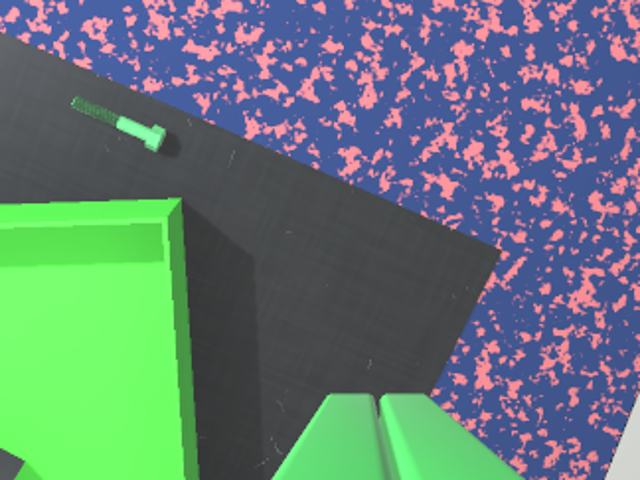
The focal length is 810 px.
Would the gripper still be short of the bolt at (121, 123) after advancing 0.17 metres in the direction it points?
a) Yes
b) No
a
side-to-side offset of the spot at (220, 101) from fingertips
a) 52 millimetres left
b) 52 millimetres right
a
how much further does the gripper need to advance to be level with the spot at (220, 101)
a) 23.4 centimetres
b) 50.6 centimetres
a
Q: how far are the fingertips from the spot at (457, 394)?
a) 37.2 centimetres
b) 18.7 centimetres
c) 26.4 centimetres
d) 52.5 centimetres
c
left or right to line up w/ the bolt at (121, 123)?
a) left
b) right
a
